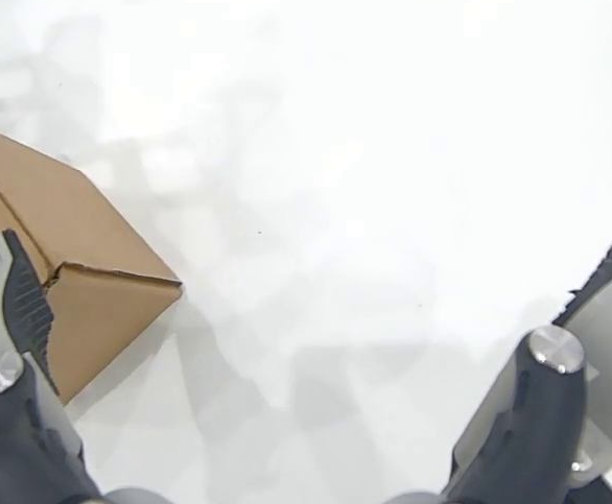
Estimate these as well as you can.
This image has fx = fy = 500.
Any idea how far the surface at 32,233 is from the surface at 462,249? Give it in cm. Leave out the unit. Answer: 14.8
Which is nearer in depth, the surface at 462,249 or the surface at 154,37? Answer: surface at 462,249
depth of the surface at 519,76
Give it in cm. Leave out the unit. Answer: 19.9
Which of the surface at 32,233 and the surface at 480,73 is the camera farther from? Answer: surface at 480,73
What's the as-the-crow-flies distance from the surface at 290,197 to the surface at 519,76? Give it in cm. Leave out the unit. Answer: 10.7
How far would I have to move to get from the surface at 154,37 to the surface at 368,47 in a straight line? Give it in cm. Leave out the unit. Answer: 10.4
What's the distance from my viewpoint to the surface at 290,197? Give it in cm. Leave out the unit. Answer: 21.1
